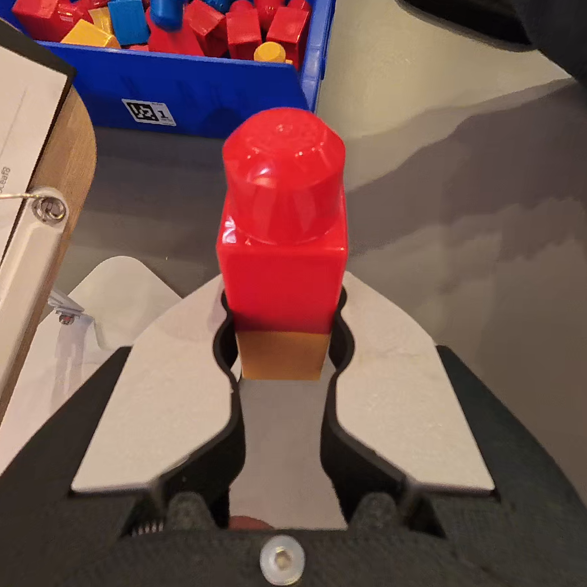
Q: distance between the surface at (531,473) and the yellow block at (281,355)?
7.6 centimetres
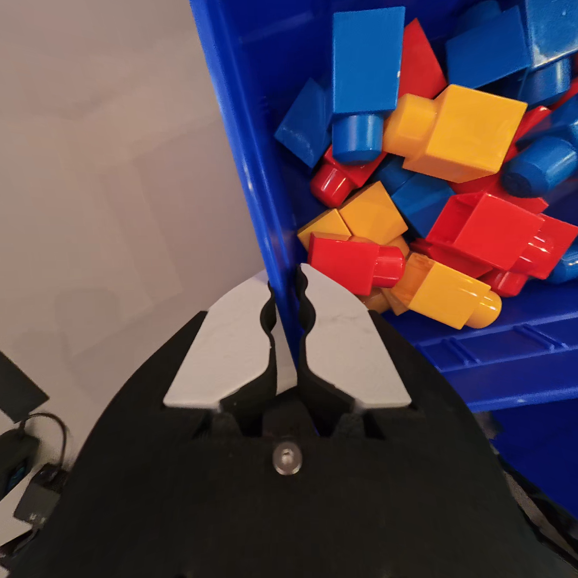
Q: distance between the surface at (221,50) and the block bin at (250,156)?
3.4 centimetres
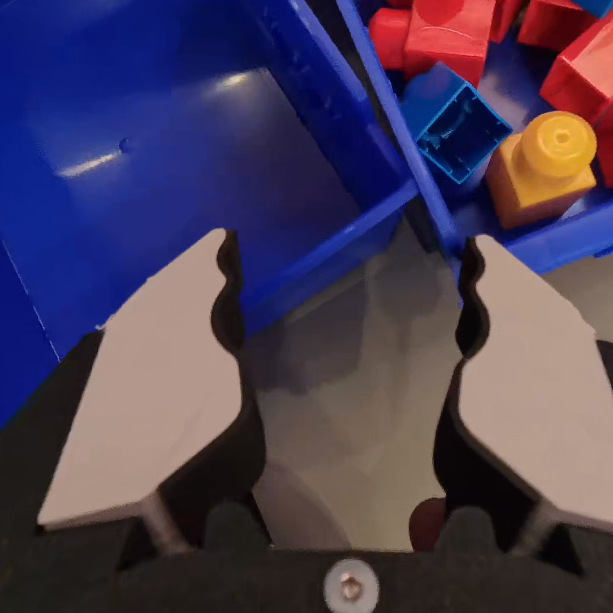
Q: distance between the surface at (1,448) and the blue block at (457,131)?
18.4 centimetres
